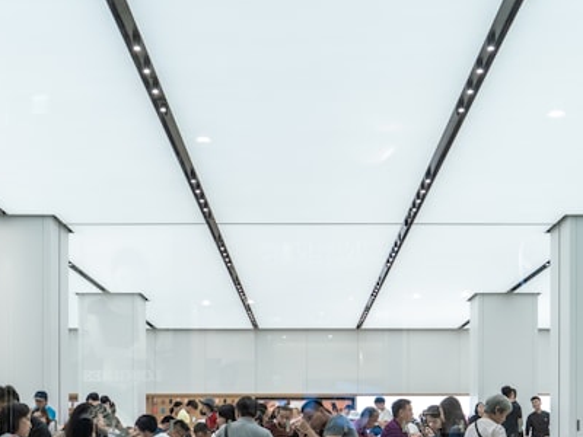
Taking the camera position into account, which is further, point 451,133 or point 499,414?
point 451,133

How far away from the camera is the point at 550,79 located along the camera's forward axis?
8.92 m

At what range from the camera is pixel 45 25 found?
702 centimetres

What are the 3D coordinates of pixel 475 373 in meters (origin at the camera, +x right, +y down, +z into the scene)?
(1.21, 1.02, 7.24)

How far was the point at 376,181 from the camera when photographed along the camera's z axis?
7612mm

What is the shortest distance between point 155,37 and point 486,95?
286 cm

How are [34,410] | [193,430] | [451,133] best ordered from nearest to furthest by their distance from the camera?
[34,410] → [193,430] → [451,133]

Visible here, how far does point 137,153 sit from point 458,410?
275 centimetres

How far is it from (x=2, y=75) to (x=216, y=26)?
237cm

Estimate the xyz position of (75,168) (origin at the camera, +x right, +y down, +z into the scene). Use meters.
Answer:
(-1.36, -0.31, 7.06)

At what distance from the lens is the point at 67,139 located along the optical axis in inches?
279

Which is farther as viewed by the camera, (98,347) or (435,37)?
(435,37)

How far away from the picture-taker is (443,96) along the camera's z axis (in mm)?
9248

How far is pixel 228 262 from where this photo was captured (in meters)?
6.91

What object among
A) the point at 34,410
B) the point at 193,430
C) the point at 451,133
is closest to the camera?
the point at 34,410

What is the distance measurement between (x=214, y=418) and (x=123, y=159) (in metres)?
1.81

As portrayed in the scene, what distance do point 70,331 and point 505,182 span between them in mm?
3470

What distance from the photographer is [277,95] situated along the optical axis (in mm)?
9010

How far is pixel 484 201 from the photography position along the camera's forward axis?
7.99 m

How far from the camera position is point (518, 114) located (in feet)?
31.5

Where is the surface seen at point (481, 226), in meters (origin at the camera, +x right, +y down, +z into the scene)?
(1.30, 0.06, 7.63)

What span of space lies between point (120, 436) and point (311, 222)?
5.98 feet
